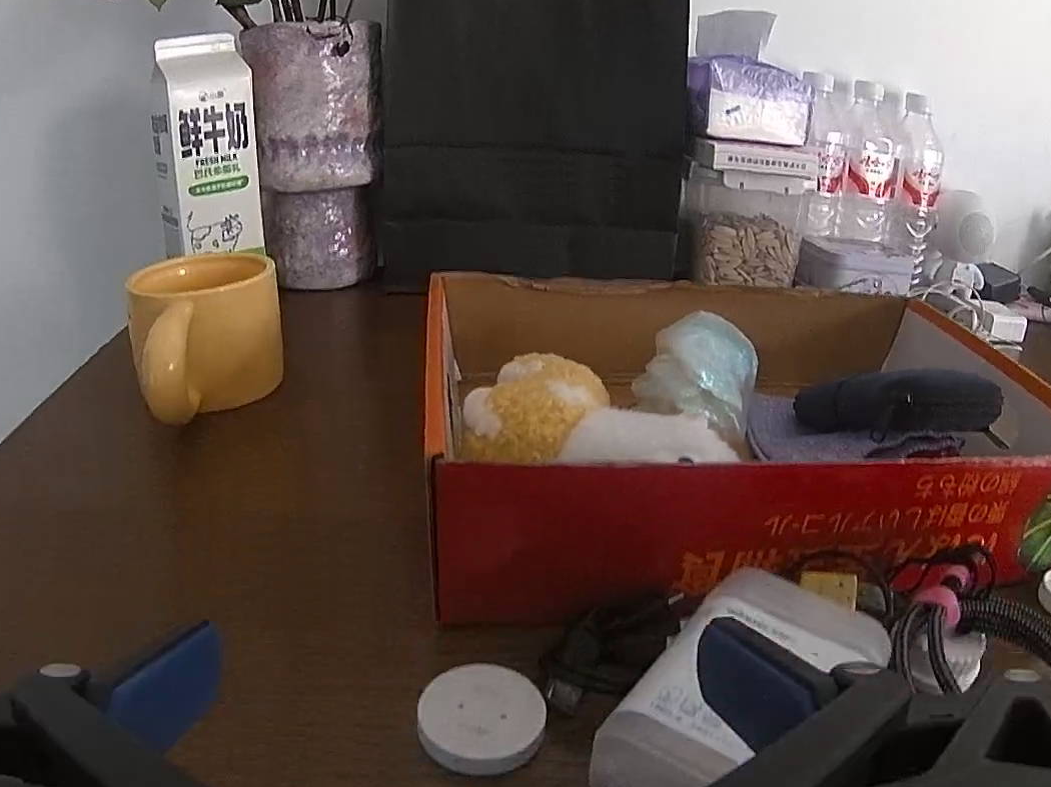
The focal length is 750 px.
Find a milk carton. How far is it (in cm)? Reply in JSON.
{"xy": [205, 154], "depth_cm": 53.6}
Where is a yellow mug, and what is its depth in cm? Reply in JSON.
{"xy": [205, 349], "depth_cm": 40.7}
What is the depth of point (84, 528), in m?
0.32
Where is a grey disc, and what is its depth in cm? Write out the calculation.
Position in the image: (479, 719)
Opposite edges: (416, 720), (547, 720)
Apparent size = 547 - 416 = 131 px
Real size ≈ 4.0 cm
Distance = focal length × real size / apparent size = 750 × 4.0 / 131 = 22.9 cm
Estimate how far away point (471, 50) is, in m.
0.56
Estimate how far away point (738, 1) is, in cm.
61.1
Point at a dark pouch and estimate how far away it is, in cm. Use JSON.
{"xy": [895, 399], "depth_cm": 29.2}
